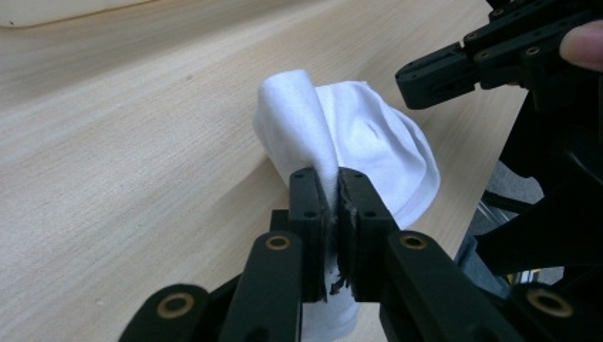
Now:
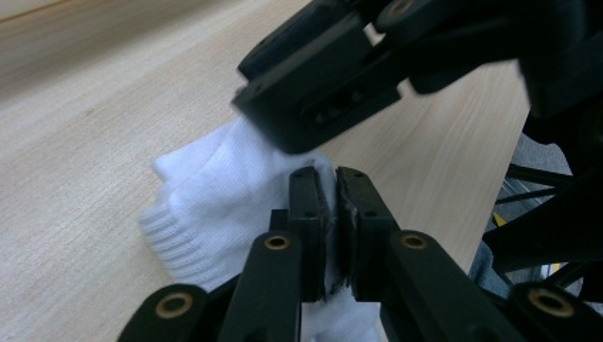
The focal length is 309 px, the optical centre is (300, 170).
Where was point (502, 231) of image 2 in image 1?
[486, 239]
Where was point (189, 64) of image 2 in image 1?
[259, 53]
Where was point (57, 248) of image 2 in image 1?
[170, 170]
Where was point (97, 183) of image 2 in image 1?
[196, 128]
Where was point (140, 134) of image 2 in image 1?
[224, 98]
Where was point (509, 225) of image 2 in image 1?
[491, 235]
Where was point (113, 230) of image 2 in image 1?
[207, 163]
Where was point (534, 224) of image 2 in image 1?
[513, 231]
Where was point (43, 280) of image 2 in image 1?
[161, 190]
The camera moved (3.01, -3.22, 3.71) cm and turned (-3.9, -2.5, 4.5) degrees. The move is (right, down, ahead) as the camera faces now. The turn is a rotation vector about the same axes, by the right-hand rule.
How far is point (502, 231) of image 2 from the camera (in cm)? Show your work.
Match in image 1: (486, 239)
Lens distortion: small
Without the rotation = (486, 239) rotated by (3.9, 2.5, -4.5) degrees = (507, 203)
Disparity in y = 203 - 231 = -28 px
Pixels from centre = 203 - 170 = 33 px
Depth = (focal length * move down - pixels from centre * move ahead) / disparity = (309 * (-3.22) - 33 * 3.71) / (-28) = (-994.98 - 122.43) / (-28) = -1117.41 / (-28) = 39.9 cm
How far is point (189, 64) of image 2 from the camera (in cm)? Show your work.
Match in image 1: (259, 53)
Lens distortion: small
Without the rotation = (259, 53) rotated by (3.9, 2.5, -4.5) degrees = (262, 32)
Disparity in x = 262 - 189 = 73 px
Pixels from centre = 262 - 300 = -38 px
Depth = (focal length * move right - pixels from centre * move ahead) / disparity = (309 * 3.01 - (-38) * 3.71) / 73 = (930.09 - (-140.98)) / 73 = 1071.07 / 73 = 14.7 cm
